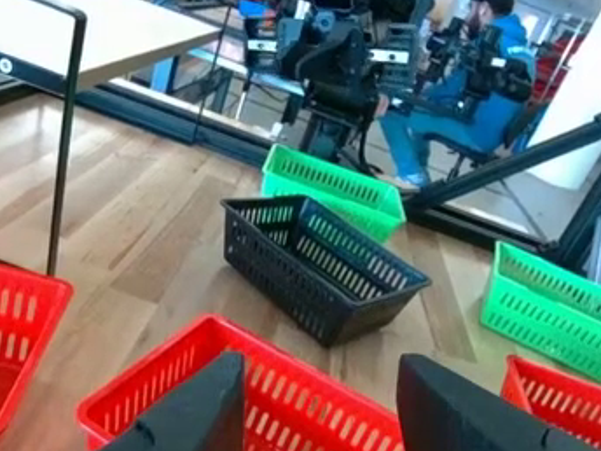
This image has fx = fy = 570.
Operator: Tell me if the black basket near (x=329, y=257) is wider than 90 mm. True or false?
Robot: true
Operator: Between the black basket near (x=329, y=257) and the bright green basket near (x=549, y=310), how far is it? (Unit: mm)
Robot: 214
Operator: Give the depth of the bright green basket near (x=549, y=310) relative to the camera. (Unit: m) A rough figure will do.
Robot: 0.53
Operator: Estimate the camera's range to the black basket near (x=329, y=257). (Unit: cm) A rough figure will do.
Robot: 54
